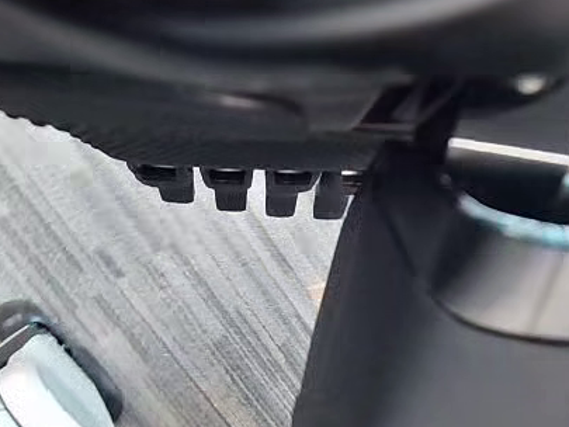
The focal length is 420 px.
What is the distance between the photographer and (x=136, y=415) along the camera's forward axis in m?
0.508

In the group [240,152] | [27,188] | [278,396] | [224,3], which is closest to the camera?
[224,3]

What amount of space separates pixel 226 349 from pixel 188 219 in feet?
0.630

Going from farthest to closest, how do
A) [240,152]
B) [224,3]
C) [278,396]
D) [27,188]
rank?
1. [278,396]
2. [27,188]
3. [240,152]
4. [224,3]

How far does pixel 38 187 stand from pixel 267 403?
42.5 centimetres

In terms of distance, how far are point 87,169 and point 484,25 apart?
576 millimetres

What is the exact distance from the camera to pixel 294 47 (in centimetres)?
4.3

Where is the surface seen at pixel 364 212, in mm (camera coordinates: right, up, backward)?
(10, 0, -55)

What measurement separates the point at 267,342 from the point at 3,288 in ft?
1.144

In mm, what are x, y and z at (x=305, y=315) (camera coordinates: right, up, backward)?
(32, -160, -644)

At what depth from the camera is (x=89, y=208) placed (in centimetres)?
53.6

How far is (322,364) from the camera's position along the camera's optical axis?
59 millimetres

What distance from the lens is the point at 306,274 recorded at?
660mm

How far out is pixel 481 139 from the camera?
1.82 inches

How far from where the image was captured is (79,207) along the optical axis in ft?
1.742

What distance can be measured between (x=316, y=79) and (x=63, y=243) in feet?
1.798

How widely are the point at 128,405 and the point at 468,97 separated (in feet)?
1.871

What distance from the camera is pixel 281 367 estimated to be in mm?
609

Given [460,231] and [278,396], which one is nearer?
[460,231]

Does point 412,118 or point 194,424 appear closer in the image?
point 412,118

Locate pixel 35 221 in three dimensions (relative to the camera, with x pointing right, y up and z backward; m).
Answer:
(-0.307, -0.010, -0.505)

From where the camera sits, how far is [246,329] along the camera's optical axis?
23.51 inches

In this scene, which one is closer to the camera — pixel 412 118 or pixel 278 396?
pixel 412 118
